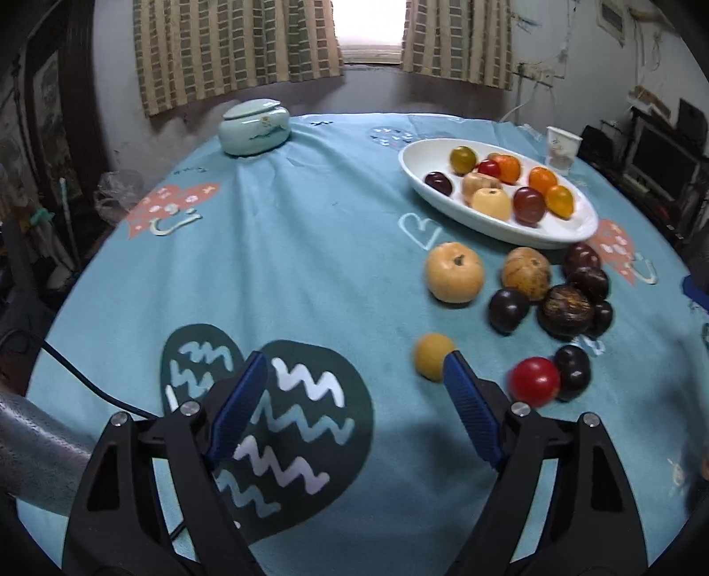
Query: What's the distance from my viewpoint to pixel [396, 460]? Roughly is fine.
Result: Roughly 11 centimetres.
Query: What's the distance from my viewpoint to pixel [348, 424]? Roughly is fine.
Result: Roughly 13 centimetres.
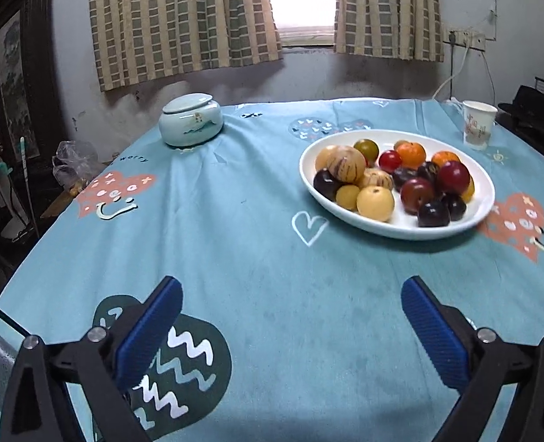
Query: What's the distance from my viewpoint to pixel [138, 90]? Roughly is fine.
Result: Roughly 108 centimetres.
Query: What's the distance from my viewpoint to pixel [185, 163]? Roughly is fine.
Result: Roughly 44 centimetres.
